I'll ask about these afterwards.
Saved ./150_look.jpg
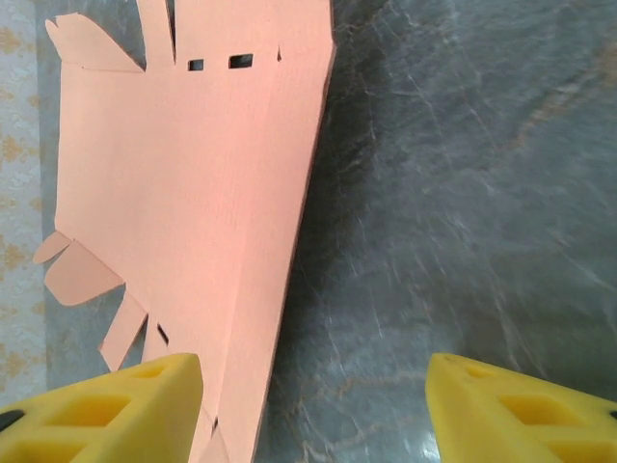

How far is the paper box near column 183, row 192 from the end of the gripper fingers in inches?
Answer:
5.3 in
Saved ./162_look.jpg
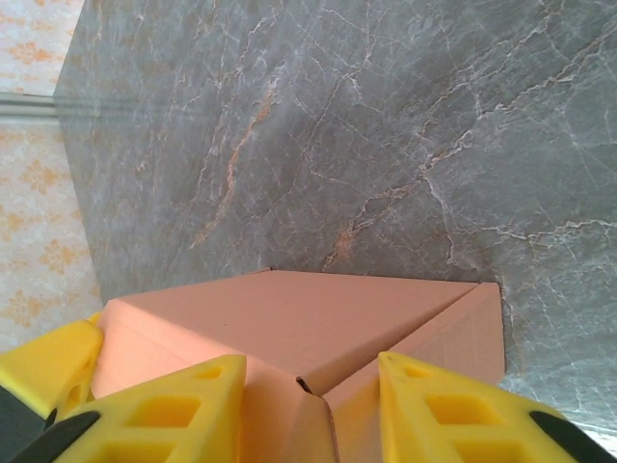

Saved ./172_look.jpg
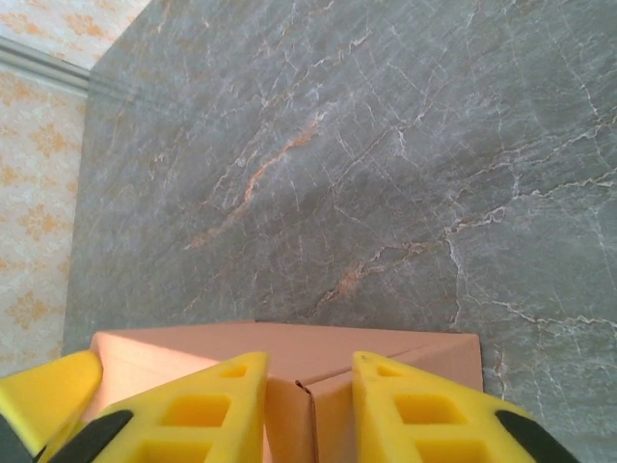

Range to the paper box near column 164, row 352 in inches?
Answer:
5.2 in
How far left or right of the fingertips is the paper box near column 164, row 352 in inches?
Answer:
2.1 in left
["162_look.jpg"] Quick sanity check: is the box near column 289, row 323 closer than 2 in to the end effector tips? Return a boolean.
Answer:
True
